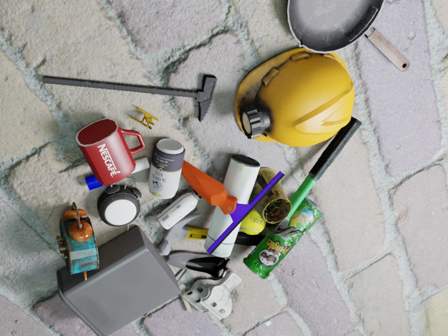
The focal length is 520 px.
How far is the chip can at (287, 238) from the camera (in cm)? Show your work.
Opposite edges: (315, 205), (252, 271)
Physical size across the line of sight ~ 22.2 cm
Size in the image = sqrt((315 - 252)**2 + (271 - 205)**2) = 91 px
Distance from the camera = focal length * physical size / size in the image = 520 * 22.2 / 91 = 126.9 cm
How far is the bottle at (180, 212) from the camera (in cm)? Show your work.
Opposite edges: (160, 224), (197, 194)
Physical size across the line of sight ~ 10.6 cm
Size in the image = sqrt((197 - 160)**2 + (224 - 194)**2) = 48 px
Distance from the camera = focal length * physical size / size in the image = 520 * 10.6 / 48 = 114.8 cm
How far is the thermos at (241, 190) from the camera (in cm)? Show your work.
Opposite edges: (247, 156), (216, 255)
Physical size across the line of sight ~ 23.3 cm
Size in the image = sqrt((247 - 216)**2 + (255 - 156)**2) = 104 px
Distance from the camera = focal length * physical size / size in the image = 520 * 23.3 / 104 = 116.5 cm
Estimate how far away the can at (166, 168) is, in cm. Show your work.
Opposite edges: (172, 138), (159, 197)
Physical size across the line of sight ~ 12.5 cm
Size in the image = sqrt((172 - 159)**2 + (197 - 138)**2) = 60 px
Distance from the camera = focal length * physical size / size in the image = 520 * 12.5 / 60 = 108.3 cm
